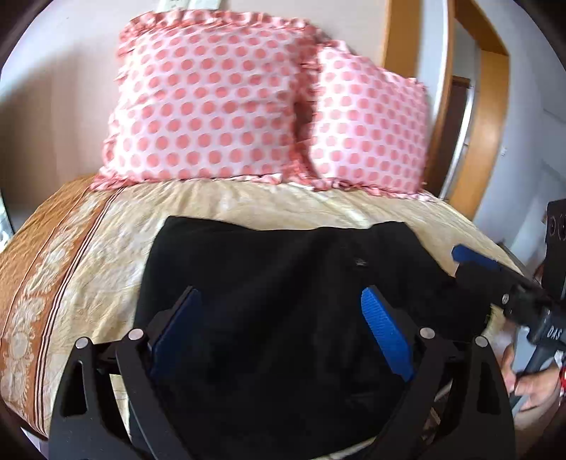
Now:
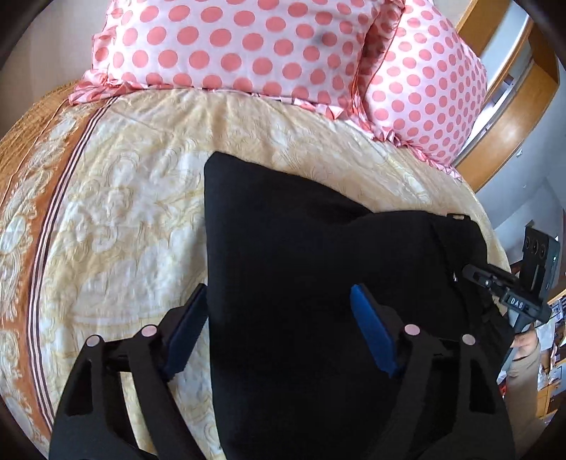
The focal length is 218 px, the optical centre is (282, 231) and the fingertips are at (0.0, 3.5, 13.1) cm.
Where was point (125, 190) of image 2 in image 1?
[125, 238]
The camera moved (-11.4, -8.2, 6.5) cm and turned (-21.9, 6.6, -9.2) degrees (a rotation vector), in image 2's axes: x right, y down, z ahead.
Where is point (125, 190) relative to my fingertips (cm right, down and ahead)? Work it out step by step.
In image 1: (125, 238)
Lens distortion: significant, but it mostly cancels in the depth
Without the rotation = (125, 238) rotated by (21.9, -6.6, 9.2) degrees = (74, 114)
Parallax in y = 114 - 190 = -76 px
Pixels from centre = 114 - 231 = -117 px
Depth = (focal length * move down - pixels from centre * move ahead) / parallax = (218 * (-8.2) - (-117) * 6.5) / (-76) = (-1787.6 - (-760.5)) / (-76) = -1027.1 / (-76) = 13.5 cm
Right of the camera ≈ -12.3 cm
Down from the camera ≈ -3.2 cm
Offset = (right, down, depth) - fingertips = (-12.3, -3.2, 13.5) - (0.0, 3.5, 13.1) = (-12.3, -6.7, 0.4) cm
Between the fingers? no
